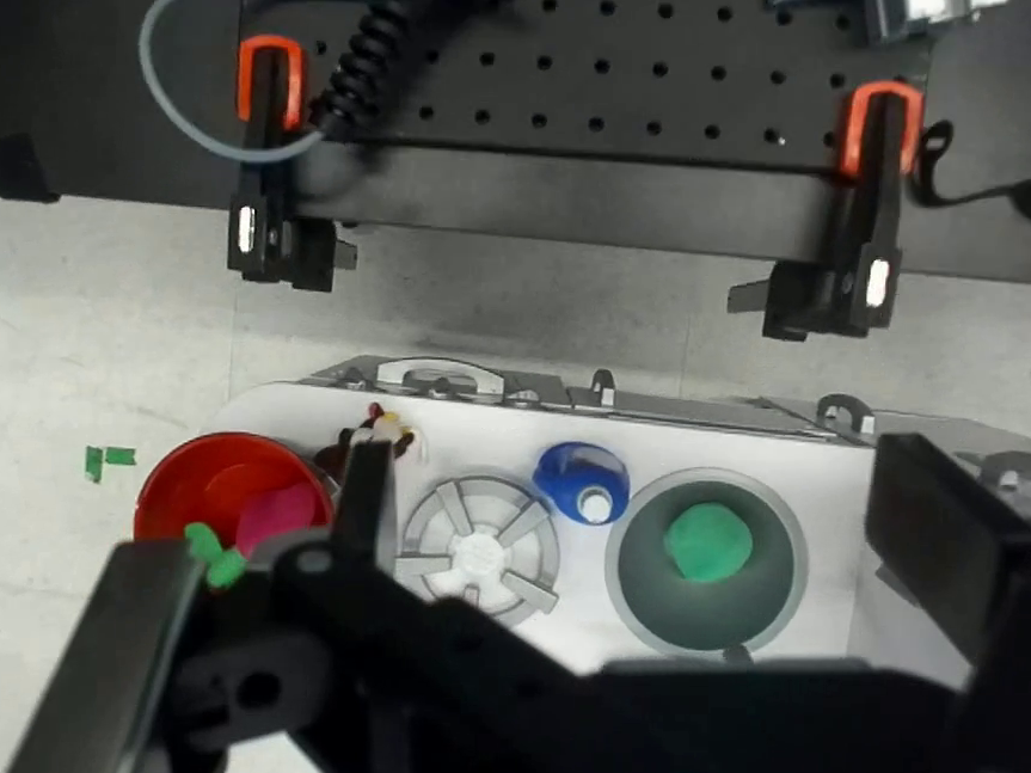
width (the green round toy):
67 millimetres
the green round toy distance to camera:
745 millimetres
